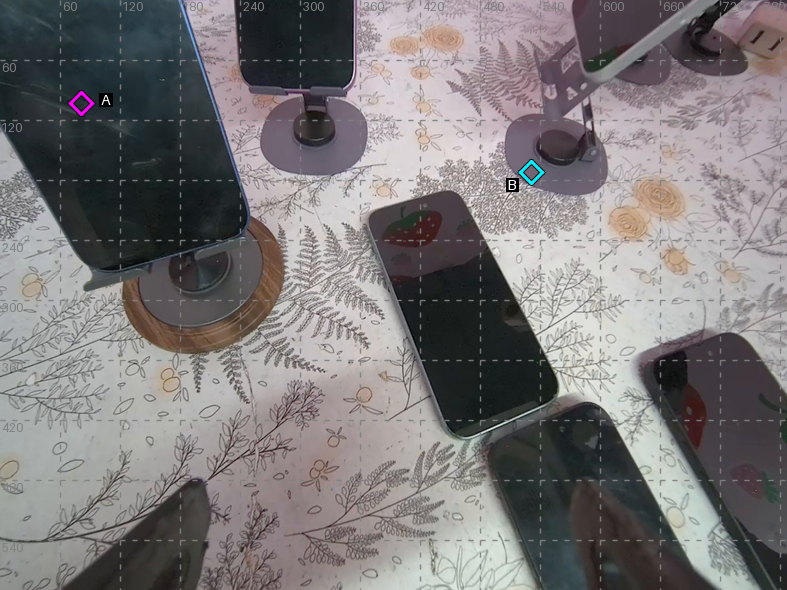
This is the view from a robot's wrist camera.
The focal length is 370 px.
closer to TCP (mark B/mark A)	mark A
